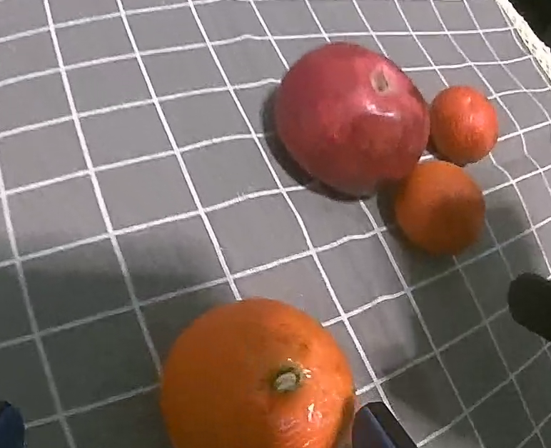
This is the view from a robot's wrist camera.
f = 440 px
The distance between the lens and the spot at (400, 8) is 29.9 cm.
The spot at (499, 98) has a depth from the camera of 29.3 cm.
The straight-line distance between the spot at (154, 251) and the spot at (128, 61) is 10.8 cm.
